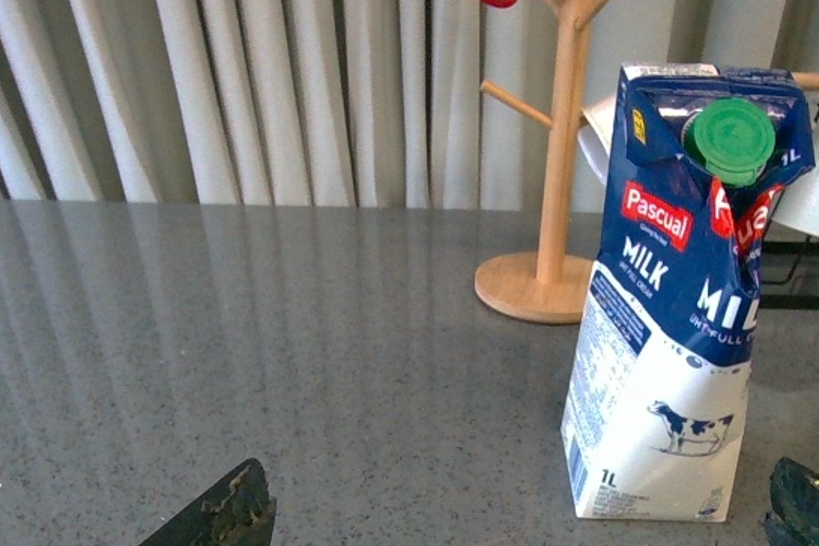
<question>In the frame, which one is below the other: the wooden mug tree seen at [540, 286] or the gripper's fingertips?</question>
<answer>The gripper's fingertips.</answer>
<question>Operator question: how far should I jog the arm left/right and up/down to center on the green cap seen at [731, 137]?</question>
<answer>Right 0.092 m, up 0.025 m.</answer>
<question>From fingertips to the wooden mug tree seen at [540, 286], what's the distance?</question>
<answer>0.418 m.</answer>
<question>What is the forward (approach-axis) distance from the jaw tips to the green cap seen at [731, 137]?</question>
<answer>0.148 m.</answer>
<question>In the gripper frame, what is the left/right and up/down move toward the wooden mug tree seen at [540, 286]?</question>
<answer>Right 0.063 m, down 0.145 m.</answer>
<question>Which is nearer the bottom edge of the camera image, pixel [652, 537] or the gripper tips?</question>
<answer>Pixel [652, 537].</answer>
